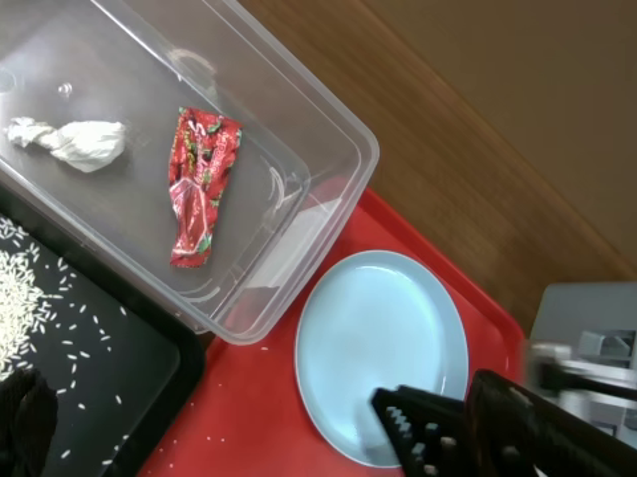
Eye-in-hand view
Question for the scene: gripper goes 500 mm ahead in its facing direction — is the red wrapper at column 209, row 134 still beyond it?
no

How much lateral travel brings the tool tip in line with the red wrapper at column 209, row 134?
left 44 mm

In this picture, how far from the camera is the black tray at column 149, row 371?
318 mm

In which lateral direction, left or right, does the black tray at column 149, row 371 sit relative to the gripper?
left

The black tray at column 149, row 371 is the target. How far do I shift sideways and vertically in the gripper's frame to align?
left 82 mm, then down 156 mm

